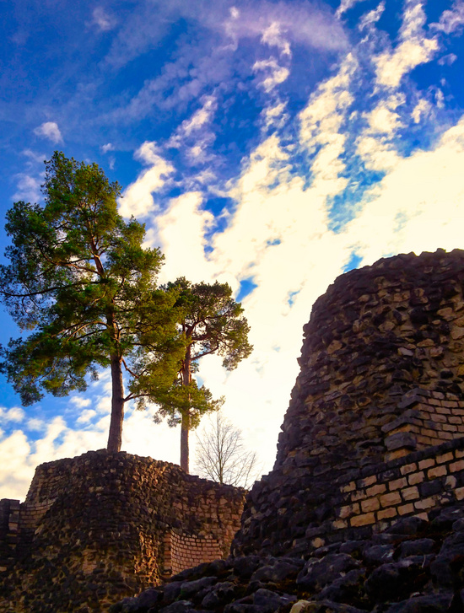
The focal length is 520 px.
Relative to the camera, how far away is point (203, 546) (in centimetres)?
1474

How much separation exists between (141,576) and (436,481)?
9993 mm

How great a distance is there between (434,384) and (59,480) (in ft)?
36.4

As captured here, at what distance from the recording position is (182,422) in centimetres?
2013

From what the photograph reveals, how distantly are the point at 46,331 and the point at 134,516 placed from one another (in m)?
7.08

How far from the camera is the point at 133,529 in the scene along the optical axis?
13059 mm

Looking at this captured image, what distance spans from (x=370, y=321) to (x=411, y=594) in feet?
23.0

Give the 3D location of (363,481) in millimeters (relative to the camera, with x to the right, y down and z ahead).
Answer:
(1364, 1834, 5429)

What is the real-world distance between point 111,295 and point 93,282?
2.46 feet

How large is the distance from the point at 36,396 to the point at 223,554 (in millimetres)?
8314

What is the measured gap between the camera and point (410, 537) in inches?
125

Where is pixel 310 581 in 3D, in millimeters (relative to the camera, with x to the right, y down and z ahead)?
(492, 1715, 3166)

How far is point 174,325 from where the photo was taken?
18949 mm

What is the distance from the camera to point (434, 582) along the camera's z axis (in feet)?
7.59

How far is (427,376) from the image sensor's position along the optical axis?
8190mm

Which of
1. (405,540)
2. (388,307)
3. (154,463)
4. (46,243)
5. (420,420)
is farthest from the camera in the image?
(46,243)

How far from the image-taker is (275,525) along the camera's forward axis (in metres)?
6.32

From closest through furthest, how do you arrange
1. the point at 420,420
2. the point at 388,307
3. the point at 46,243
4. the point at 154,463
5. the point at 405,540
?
the point at 405,540 → the point at 420,420 → the point at 388,307 → the point at 154,463 → the point at 46,243

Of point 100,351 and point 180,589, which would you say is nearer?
point 180,589

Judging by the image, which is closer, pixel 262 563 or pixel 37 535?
pixel 262 563

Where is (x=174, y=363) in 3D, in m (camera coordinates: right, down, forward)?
(-2.12, 2.10, 18.89)

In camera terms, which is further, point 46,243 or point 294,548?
point 46,243

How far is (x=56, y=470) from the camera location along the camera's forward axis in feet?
48.5
